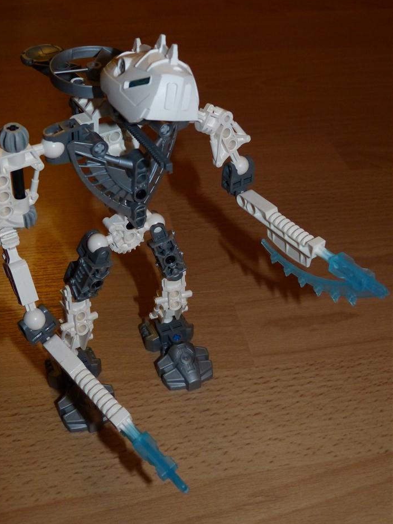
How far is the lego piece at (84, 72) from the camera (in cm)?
31.6
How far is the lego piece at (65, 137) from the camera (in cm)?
29.4
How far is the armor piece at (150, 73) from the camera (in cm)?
26.0
